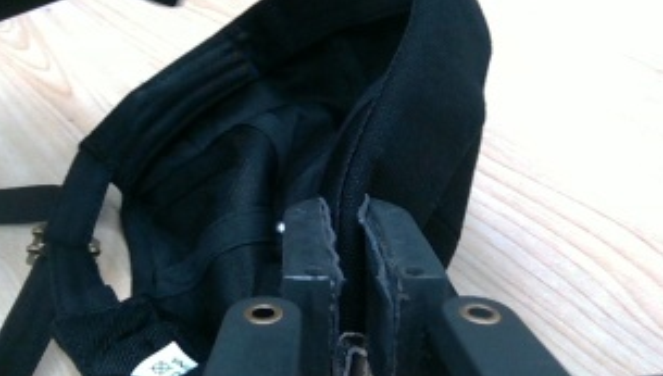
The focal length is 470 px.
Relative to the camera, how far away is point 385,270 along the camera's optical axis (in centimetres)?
8.6

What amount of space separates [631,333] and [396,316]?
142 mm

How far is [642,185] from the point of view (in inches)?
8.96

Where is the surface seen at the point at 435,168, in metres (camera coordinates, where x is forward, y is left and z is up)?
(0.144, -0.031, 0.006)

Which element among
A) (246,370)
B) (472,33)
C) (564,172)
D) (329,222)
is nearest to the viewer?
(246,370)

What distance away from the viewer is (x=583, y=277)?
193 mm

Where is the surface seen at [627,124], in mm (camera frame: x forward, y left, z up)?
(259, -155, 33)

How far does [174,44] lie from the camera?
327 mm

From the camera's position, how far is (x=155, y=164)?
0.214m

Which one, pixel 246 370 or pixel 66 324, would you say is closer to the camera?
pixel 246 370

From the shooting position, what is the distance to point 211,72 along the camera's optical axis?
215 mm

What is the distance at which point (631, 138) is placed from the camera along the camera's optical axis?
9.89 inches

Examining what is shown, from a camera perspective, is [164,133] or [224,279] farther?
[164,133]

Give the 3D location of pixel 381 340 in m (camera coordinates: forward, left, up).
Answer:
(0.084, -0.009, -0.027)

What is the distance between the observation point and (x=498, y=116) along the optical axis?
26.5cm

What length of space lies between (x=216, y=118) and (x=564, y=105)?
0.623ft

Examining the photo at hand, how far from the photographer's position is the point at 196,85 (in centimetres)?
21.4

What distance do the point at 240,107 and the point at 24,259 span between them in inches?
4.62

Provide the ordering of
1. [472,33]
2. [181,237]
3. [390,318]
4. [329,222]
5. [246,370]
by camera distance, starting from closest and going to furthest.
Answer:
[246,370] → [390,318] → [329,222] → [472,33] → [181,237]

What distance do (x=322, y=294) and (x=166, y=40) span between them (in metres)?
0.303

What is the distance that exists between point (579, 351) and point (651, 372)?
23 millimetres

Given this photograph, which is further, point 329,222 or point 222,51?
point 222,51

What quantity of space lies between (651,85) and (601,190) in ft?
0.329
